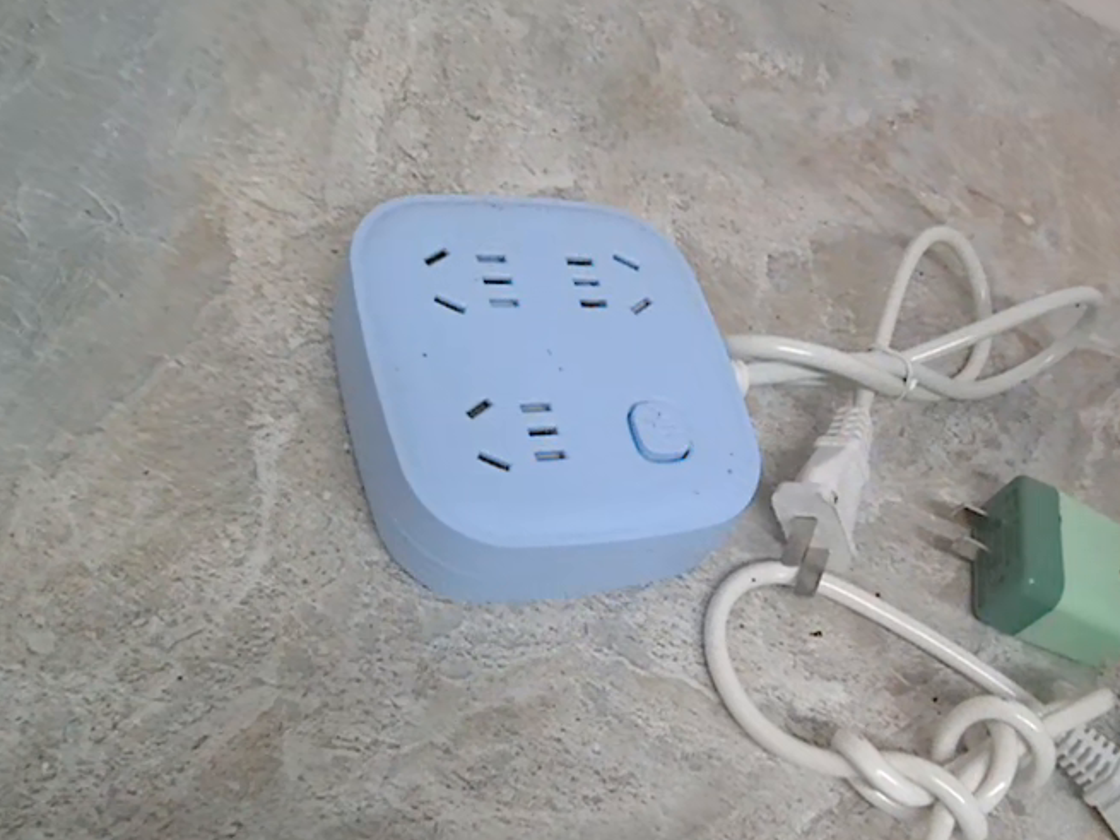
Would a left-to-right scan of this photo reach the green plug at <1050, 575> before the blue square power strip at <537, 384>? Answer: No.
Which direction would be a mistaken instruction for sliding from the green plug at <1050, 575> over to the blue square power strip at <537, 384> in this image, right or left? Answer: Right.
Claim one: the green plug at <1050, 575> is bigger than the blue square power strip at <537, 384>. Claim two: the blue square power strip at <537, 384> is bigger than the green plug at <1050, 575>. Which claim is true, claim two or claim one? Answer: Claim two.
